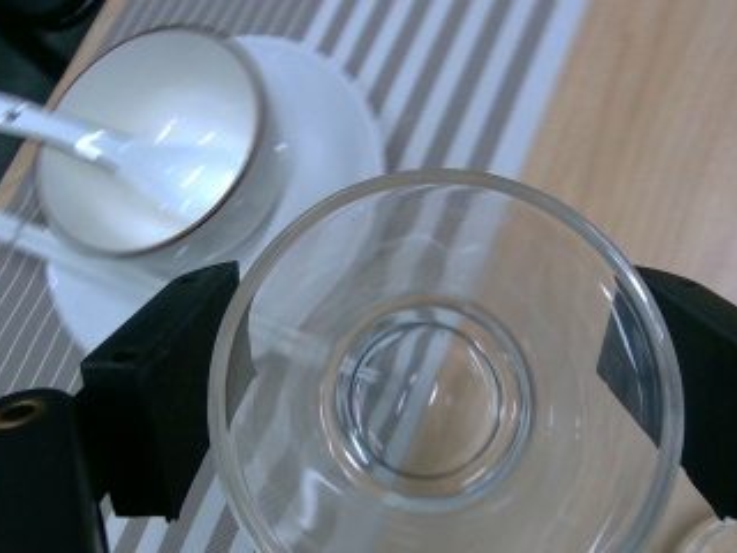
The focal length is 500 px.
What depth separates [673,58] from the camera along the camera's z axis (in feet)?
0.80

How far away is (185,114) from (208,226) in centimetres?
8.0

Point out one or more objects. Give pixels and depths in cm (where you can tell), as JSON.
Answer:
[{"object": "striped placemat", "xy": [494, 70], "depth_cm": 26.9}, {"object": "clear round drinking glass", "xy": [447, 369]}, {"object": "white saucer", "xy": [344, 127], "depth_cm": 26.8}]

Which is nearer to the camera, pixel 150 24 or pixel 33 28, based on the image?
pixel 150 24

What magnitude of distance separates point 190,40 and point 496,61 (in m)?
0.16

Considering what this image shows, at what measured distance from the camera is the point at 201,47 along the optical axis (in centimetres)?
23.4

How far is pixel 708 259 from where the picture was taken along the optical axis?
0.709 ft

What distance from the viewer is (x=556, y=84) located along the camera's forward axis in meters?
0.26

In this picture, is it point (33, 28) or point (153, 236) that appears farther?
point (33, 28)

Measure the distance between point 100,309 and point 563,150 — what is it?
259mm

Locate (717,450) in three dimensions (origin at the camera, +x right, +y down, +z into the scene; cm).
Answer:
(5.3, 2.7, 7.4)

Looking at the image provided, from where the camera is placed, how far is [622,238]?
229 millimetres

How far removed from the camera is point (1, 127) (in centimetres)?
23.5

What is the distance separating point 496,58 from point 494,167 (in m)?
0.07

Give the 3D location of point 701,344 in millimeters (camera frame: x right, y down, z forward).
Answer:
(53, 11, 77)

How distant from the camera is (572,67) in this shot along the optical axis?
0.26 meters

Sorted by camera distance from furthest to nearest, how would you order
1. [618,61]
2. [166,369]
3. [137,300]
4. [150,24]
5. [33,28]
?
1. [33,28]
2. [150,24]
3. [137,300]
4. [618,61]
5. [166,369]

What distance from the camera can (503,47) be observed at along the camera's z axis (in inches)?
10.66
